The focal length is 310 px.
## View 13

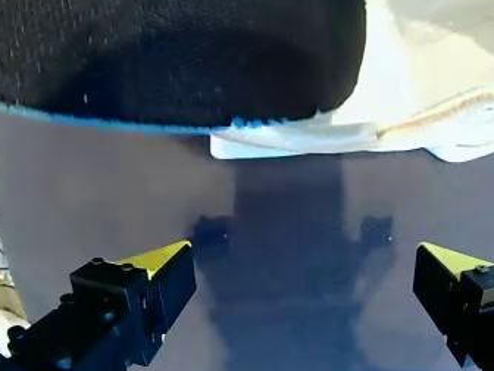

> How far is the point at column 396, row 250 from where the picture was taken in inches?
7.5
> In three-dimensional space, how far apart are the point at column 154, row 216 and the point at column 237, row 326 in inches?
3.9
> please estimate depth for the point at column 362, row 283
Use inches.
7.8
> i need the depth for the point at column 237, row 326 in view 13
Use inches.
8.5
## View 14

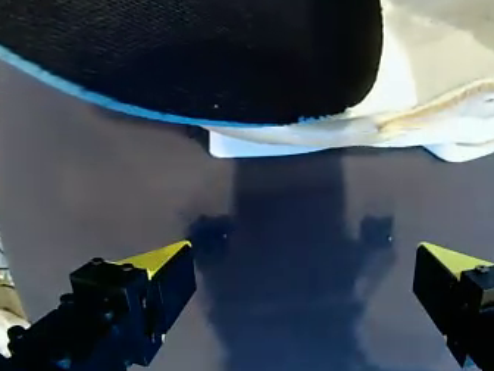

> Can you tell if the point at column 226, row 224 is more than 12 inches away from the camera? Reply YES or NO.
NO
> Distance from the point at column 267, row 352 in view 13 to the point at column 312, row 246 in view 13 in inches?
3.8
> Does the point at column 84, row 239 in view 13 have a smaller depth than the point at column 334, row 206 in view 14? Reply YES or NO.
NO
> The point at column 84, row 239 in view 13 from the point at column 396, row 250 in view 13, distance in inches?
9.2
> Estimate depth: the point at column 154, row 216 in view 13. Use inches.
8.3
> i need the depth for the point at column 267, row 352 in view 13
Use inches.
8.5
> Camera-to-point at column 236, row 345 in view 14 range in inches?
8.6
